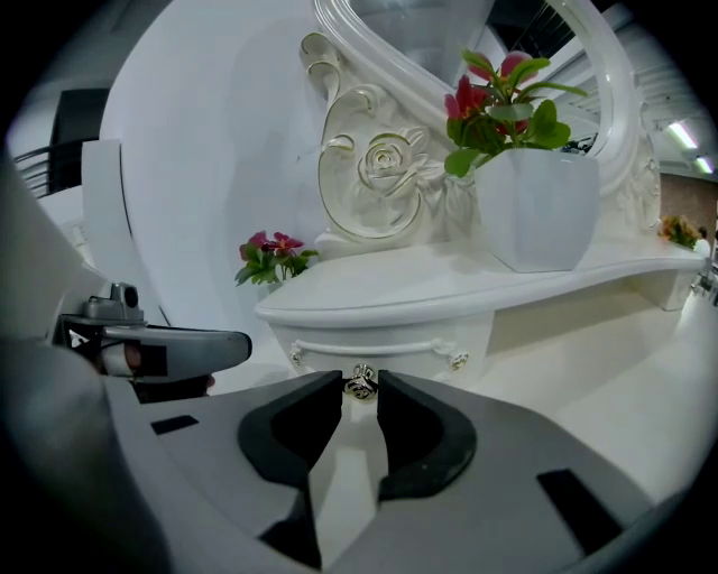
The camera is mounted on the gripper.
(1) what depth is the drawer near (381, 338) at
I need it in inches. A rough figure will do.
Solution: 4 in
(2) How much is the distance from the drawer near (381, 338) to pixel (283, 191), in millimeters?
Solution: 259 mm
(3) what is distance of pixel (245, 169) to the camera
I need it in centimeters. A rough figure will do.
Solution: 22 cm
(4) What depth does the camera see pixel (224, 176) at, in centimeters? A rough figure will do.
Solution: 23 cm
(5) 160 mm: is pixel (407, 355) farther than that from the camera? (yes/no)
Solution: no
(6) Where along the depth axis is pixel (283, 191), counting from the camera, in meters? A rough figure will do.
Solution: 0.23 m
